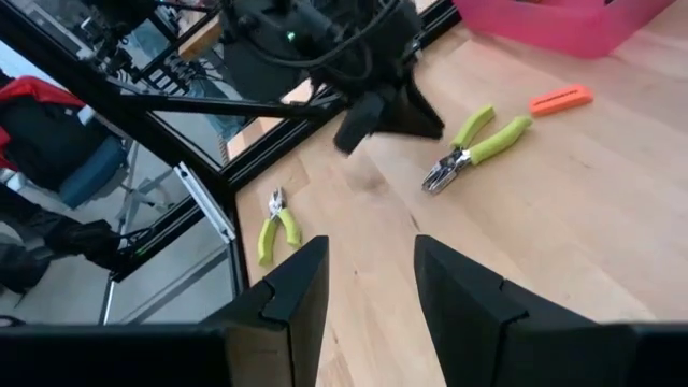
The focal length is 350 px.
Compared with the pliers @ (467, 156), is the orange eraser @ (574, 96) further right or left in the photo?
Right
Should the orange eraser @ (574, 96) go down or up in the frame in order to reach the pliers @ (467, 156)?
Down
